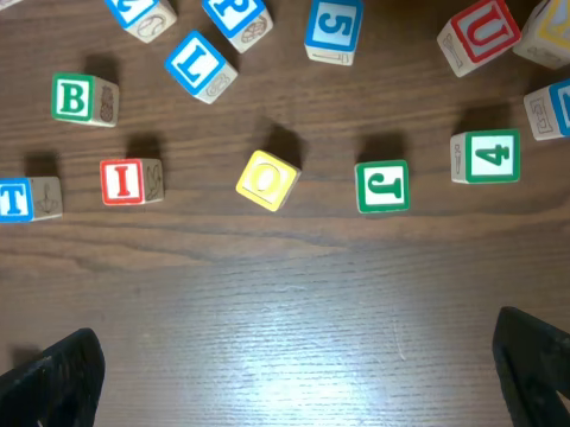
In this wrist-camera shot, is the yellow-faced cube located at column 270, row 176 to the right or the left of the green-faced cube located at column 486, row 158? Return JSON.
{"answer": "left"}
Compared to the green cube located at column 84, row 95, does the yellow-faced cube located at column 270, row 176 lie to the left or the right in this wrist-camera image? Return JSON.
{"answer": "right"}
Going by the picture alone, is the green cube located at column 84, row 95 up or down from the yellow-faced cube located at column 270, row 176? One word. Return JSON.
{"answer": "up"}
